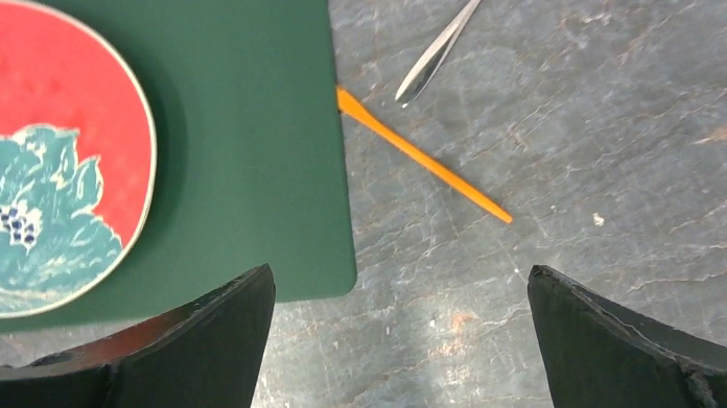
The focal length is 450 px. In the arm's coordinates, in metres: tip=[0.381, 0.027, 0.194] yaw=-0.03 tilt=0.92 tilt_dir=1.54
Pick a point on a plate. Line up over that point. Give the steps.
Plate: at (57, 116)
Going straight down, the gripper lands at: (402, 256)
Offset right in the image ~ -0.245 m
Offset up in the image ~ 0.101 m
Image right, in the arm's axes = (cos(yaw), sin(yaw)) = (cos(-0.03), sin(-0.03)) = (1.000, -0.030)
Image up, in the arm's axes = (-sin(yaw), cos(yaw)) = (0.030, 1.000)
Move = offset right * image right + offset up * image up = -0.245 * (1.000, -0.030) + 0.101 * (0.030, 1.000) = (-0.242, 0.108) m
New position = tip + move = (0.381, 0.027) + (-0.242, 0.108) = (0.139, 0.135) m
Distance to move = sqrt((-0.242)**2 + 0.108**2) = 0.265 m
Already lined up (within 0.02 m)? 0.265 >= 0.02, so no
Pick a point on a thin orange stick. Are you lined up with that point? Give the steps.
Thin orange stick: at (353, 109)
Going straight down, the gripper lands at: (402, 256)
Offset right in the image ~ -0.035 m
Offset up in the image ~ 0.108 m
Image right, in the arm's axes = (cos(yaw), sin(yaw)) = (cos(-0.03), sin(-0.03)) = (1.000, -0.030)
Image up, in the arm's axes = (-sin(yaw), cos(yaw)) = (0.030, 1.000)
Move = offset right * image right + offset up * image up = -0.035 * (1.000, -0.030) + 0.108 * (0.030, 1.000) = (-0.032, 0.109) m
New position = tip + move = (0.381, 0.027) + (-0.032, 0.109) = (0.349, 0.136) m
Distance to move = sqrt((-0.032)**2 + 0.109**2) = 0.114 m
Lined up (within 0.02 m)? 0.114 >= 0.02, so no
